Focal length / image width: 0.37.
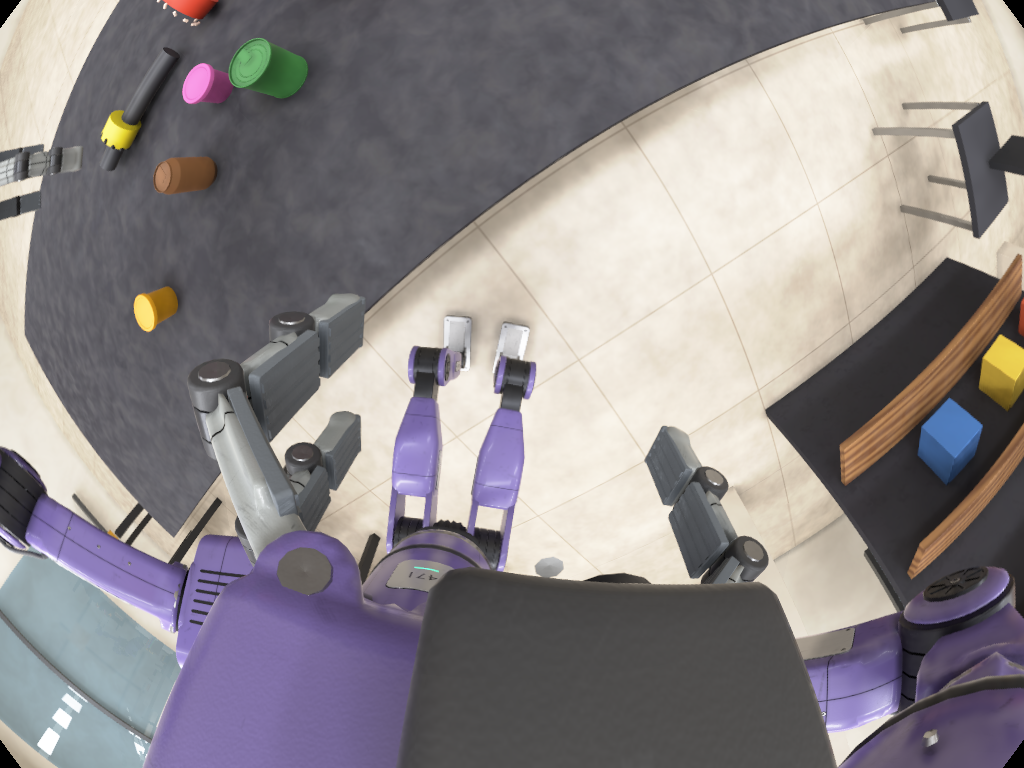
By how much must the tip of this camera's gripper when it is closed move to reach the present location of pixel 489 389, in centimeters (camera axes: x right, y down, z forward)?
(-8.7, 0.9, 129.2)

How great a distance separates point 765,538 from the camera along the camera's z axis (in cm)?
191.5

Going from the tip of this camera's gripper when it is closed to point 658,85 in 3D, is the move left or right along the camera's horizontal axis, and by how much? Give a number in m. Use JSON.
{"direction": "right", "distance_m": 0.177}

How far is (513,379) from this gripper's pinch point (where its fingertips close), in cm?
70.8

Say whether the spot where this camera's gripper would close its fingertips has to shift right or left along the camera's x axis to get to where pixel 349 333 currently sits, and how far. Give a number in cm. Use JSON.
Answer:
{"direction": "left", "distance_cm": 5.8}

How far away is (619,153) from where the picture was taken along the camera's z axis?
102.4cm

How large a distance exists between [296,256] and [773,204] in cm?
148.9

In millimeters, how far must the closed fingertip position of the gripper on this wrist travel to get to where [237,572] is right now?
375

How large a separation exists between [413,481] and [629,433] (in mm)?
1031

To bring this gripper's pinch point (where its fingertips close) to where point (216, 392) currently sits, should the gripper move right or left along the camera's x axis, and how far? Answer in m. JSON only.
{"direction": "left", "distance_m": 0.065}

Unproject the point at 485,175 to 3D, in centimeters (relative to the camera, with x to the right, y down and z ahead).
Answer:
(-3.1, -24.6, 39.6)

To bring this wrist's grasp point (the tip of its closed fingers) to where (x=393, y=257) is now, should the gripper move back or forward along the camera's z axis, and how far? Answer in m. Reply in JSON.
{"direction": "forward", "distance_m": 0.291}

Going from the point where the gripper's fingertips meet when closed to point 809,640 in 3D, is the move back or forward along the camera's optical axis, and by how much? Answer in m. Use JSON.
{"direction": "forward", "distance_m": 0.026}

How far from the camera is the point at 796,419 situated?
50.74 inches

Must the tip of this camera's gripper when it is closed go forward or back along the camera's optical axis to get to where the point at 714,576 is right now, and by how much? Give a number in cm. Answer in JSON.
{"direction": "back", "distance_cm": 6.7}

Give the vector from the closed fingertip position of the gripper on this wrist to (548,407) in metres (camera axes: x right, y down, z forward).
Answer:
(0.144, 0.080, 1.323)

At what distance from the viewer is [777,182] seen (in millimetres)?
1004

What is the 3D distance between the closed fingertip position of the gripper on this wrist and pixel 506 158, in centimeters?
36.0

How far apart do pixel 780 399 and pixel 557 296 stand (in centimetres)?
115.4

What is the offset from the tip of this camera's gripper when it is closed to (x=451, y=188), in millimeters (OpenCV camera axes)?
(-72, -246, 250)
